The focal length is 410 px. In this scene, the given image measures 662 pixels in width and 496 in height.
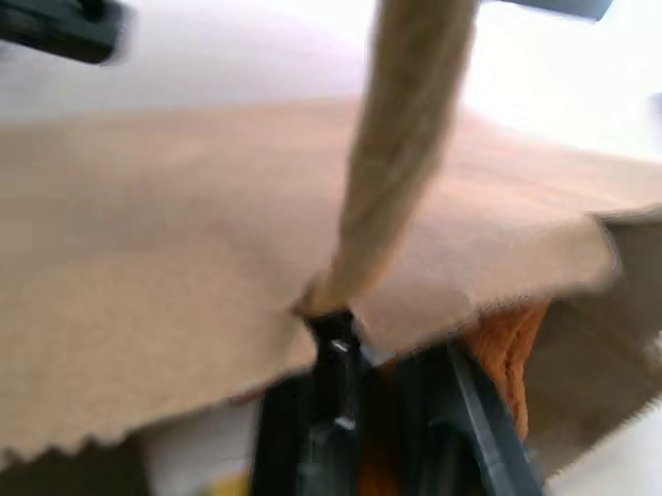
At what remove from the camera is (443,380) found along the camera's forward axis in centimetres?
6.4

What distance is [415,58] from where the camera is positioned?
0.05 meters

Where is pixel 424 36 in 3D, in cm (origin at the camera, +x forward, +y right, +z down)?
(4.7, 1.2, -2.5)

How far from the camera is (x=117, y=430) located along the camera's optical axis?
0.228 ft

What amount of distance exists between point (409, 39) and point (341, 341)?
0.144 feet

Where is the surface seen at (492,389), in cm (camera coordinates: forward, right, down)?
(6.2, 2.6, 2.2)

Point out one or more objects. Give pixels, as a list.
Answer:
- bear (507, 346)

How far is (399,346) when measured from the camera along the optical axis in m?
0.06

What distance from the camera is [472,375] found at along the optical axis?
63 mm

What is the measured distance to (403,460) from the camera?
0.213ft

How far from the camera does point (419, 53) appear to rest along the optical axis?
0.158ft

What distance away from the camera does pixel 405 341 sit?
0.211 feet
